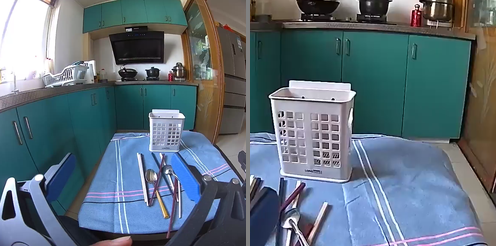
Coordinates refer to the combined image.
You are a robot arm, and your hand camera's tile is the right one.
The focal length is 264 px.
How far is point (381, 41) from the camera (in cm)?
165.2
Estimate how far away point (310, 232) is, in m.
0.341
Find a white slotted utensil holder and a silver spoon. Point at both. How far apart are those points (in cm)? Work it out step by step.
White slotted utensil holder: pixel (316, 130), depth ≈ 43.9 cm
Silver spoon: pixel (304, 241), depth ≈ 31.4 cm
Offset in the image plane ≈ 14.5 cm
Depth offset = 43.9 - 31.4 = 12.5 cm
Distance = sqrt(offset in the image plane^2 + depth offset^2) = sqrt(14.5^2 + 12.5^2) = 19.1 cm
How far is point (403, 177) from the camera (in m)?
0.499
